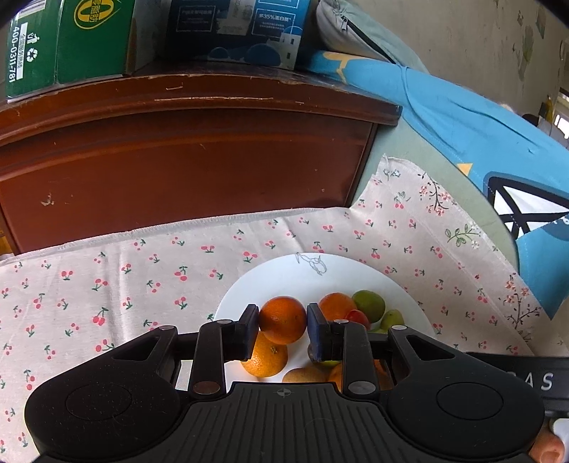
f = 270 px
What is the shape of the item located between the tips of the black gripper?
The item is round.

camera to the brown wooden cabinet at 185,150 distance pls
(in centimetres)
21.6 cm

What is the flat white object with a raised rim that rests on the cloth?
It is a plate.

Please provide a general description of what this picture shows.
A black gripper is positioned around a small orange fruit above a plate of assorted fruit on a patterned cloth, with brown wooden furniture and blue fabric in the background.

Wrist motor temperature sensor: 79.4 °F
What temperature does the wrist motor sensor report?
The wrist motor sensor reports a temperature of 79.4 °F.

